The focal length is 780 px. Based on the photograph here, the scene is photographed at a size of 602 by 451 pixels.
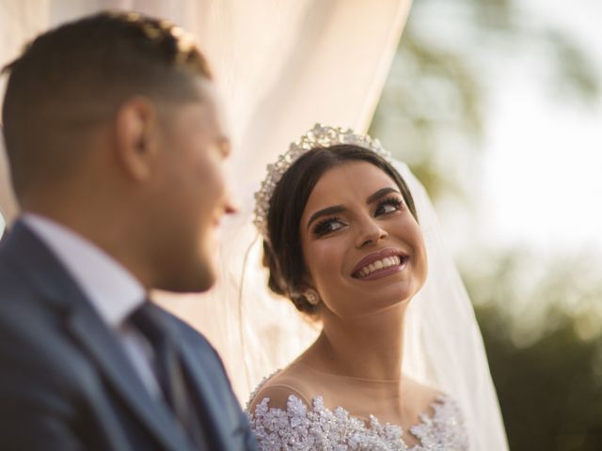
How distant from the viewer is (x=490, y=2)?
7.70 m

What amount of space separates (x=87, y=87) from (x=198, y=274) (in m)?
0.32

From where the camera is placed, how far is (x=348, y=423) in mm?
2293

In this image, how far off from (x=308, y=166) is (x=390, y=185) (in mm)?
265

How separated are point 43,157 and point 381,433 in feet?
4.99

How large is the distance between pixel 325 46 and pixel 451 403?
1.28 metres

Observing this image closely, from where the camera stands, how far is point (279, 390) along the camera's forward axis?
7.50 feet

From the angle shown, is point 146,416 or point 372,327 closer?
point 146,416

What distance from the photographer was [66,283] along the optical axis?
3.51 feet

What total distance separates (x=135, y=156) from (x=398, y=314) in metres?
1.42

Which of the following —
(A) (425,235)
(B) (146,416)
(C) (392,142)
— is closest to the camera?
(B) (146,416)

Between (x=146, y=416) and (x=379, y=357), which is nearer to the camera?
(x=146, y=416)

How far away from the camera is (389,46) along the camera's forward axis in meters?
2.61

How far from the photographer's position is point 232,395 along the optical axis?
4.75 ft

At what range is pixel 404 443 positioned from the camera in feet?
7.82

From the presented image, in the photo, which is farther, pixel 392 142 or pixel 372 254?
pixel 392 142

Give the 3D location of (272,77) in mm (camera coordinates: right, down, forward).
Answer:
(-92, -473, 2488)

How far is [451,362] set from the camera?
9.38 ft

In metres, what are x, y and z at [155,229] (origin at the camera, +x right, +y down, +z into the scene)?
(-0.22, 0.01, 1.17)

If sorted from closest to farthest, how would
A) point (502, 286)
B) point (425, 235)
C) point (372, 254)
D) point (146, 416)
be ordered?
point (146, 416)
point (372, 254)
point (425, 235)
point (502, 286)

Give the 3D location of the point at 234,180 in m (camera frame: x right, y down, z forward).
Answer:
(-0.22, -0.15, 2.54)

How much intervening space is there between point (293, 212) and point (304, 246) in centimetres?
11

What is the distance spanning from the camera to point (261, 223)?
2598 millimetres
